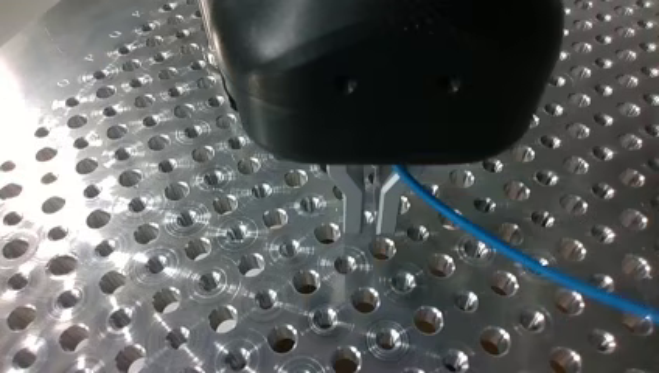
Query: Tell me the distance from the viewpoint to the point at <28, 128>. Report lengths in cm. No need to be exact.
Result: The depth is 20 cm.
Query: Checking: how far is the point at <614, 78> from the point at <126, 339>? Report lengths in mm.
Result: Approximately 226 mm.
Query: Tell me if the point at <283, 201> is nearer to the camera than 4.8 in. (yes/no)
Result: no
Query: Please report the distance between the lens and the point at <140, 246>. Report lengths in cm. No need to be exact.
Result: I'd estimate 17 cm.
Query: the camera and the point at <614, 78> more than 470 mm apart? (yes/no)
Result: no
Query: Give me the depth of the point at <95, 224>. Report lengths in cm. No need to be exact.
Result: About 17 cm from the camera.
